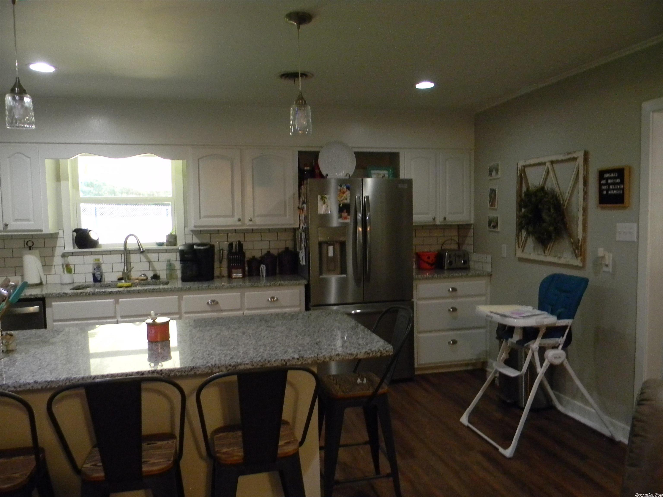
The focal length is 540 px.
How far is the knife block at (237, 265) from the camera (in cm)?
484.3
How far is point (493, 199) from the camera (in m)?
4.79
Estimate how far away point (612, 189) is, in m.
3.38
